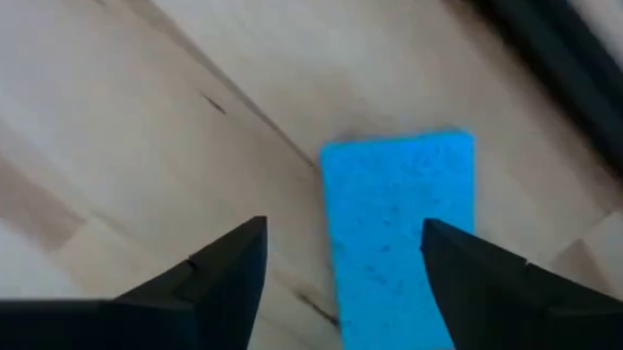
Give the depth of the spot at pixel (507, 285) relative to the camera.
6.5 cm

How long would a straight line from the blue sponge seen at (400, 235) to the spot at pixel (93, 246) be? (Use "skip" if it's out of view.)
15.1 cm

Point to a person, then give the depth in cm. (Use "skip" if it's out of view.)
skip

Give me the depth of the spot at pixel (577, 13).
13.0 cm

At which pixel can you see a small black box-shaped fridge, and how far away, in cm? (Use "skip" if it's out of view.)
skip

